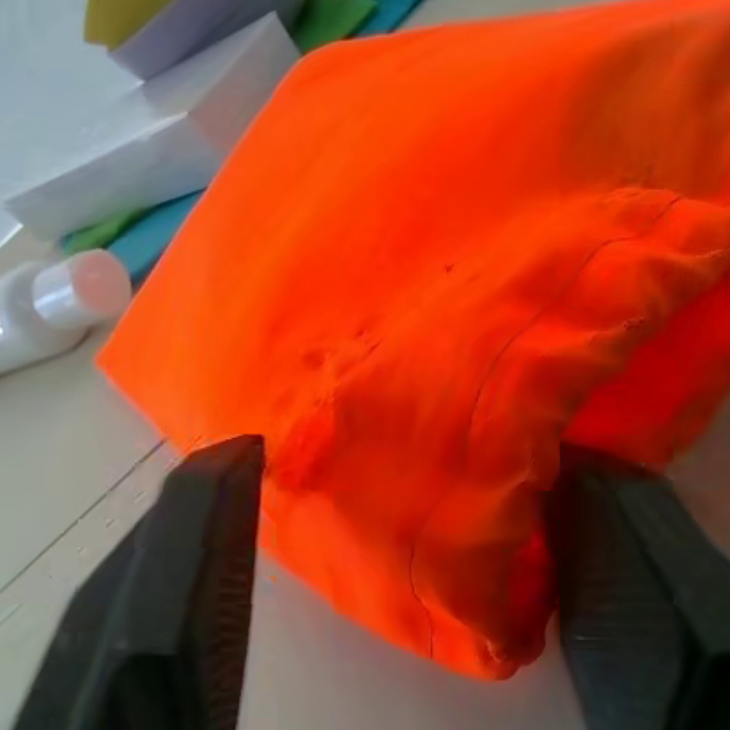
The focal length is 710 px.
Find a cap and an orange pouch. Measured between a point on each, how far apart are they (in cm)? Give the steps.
Cap: pixel (82, 291), depth ≈ 26.8 cm
Orange pouch: pixel (484, 165), depth ≈ 12.4 cm
Gap across the image ≈ 12.3 cm
Depth gap = 26.8 - 12.4 = 14.4 cm
Total distance = √(gap across the image² + depth gap²) = √(12.3² + 14.4²) = 18.9 cm
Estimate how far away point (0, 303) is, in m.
0.28
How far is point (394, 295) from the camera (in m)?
0.12
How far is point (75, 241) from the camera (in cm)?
38.8
